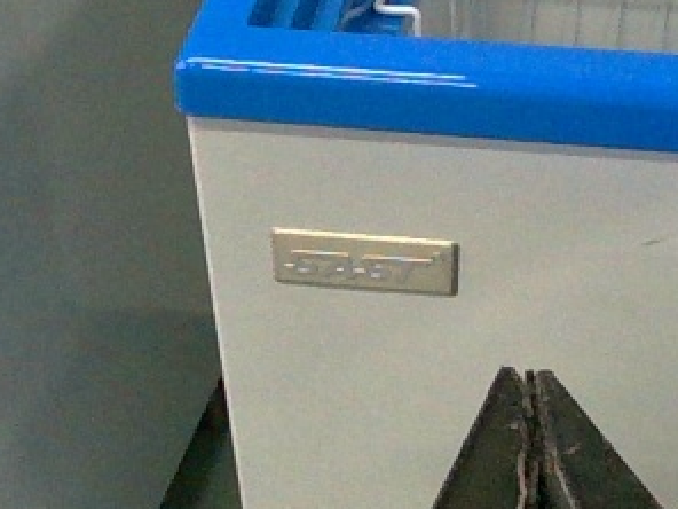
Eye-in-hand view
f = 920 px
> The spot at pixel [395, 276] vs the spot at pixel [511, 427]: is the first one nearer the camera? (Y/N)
N
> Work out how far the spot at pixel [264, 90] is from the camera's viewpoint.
The spot at pixel [264, 90] sits about 32.2 cm away.
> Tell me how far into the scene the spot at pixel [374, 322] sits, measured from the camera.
I'd say 37.3 cm.
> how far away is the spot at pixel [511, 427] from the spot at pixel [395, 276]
About 27.2 cm.
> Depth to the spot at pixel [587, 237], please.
33.0 cm.
